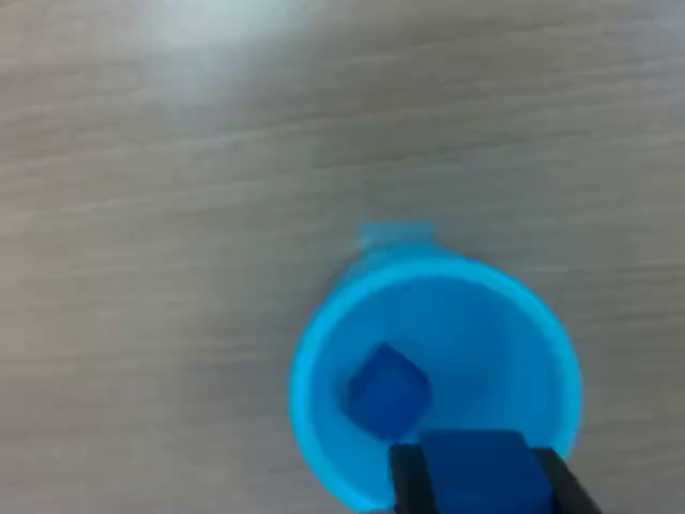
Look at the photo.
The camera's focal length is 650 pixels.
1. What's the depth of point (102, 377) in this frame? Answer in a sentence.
As far as I can tell, point (102, 377) is 30.2 cm from the camera.
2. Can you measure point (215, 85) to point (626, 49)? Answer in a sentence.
Going straight from point (215, 85) to point (626, 49) covers 17.1 cm.
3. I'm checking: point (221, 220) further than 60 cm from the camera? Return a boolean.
false
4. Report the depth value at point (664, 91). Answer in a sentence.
In this image, the depth of point (664, 91) is roughly 27.6 cm.
